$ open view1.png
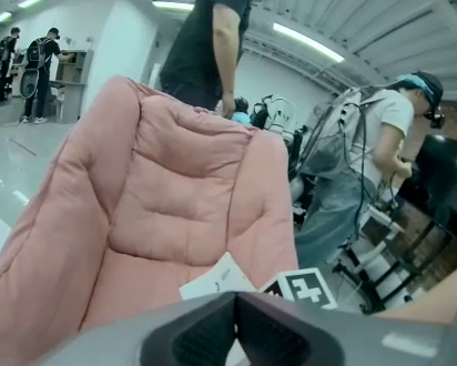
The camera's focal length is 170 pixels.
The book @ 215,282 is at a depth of 0.41 m.
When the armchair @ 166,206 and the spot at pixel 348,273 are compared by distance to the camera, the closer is the armchair @ 166,206.
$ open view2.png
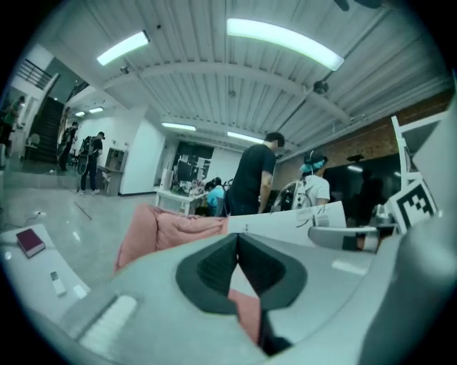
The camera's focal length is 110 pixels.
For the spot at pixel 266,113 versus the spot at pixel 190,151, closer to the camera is the spot at pixel 266,113.
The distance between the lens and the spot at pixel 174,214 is 0.56 m.
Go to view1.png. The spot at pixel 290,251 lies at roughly 0.40 m from the camera.
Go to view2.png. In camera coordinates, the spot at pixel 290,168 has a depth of 3.34 m.
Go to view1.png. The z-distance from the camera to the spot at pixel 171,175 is 0.50 m.
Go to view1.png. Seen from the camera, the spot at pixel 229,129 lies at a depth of 0.54 m.
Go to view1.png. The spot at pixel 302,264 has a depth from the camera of 0.79 m.
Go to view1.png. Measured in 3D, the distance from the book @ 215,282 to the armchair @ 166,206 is 0.26 m.
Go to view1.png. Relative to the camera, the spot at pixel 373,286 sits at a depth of 1.27 m.
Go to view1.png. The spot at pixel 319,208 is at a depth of 0.74 m.
